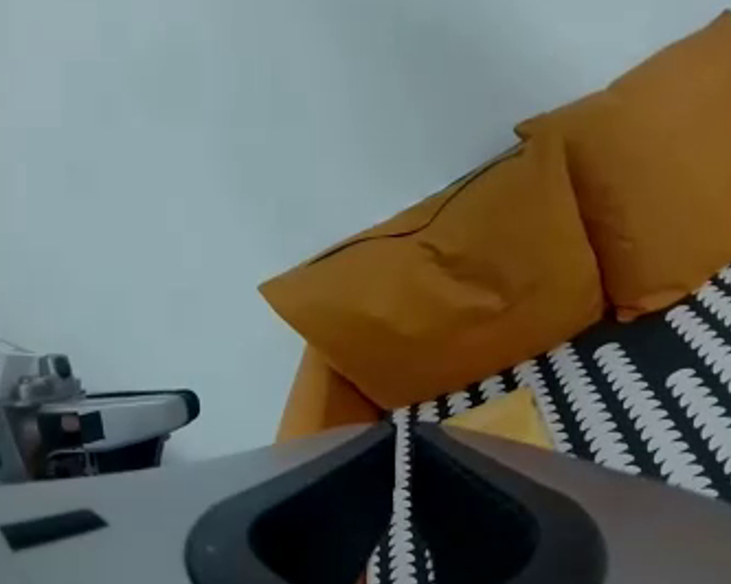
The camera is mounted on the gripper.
Tell me the distance between point (343, 82) and point (352, 12). (Unit: cm) Digits only. -> 13.3
Could you check if point (389, 97) is closer to the camera than 100 centimetres? Yes or no? -> yes
Point (352, 12) — depth? (Unit: cm) Digits only. -> 49.4
